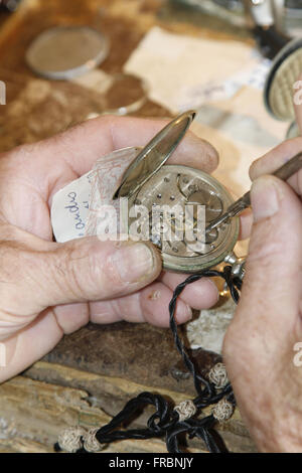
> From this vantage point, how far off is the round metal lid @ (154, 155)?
0.335 m
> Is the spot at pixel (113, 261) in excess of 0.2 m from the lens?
yes
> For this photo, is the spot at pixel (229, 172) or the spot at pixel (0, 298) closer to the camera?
the spot at pixel (0, 298)
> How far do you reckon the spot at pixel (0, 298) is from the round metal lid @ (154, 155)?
0.089 m
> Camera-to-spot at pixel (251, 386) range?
0.286 m
